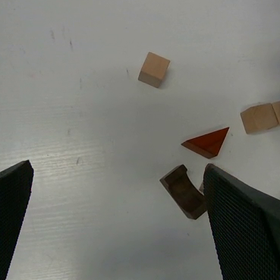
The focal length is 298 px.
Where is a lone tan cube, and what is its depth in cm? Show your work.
Pixel: (154, 70)
Edge pixels: (148, 84), (160, 56)
Size in pixels = √((160 - 148)² + (84 - 56)²) = 30 px
True size ≈ 3.9 cm
Depth = focal length × true size / size in pixels = 298 × 3.9 / 30 = 38.7 cm
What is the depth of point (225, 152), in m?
0.39
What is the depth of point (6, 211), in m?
0.12
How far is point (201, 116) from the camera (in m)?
0.40
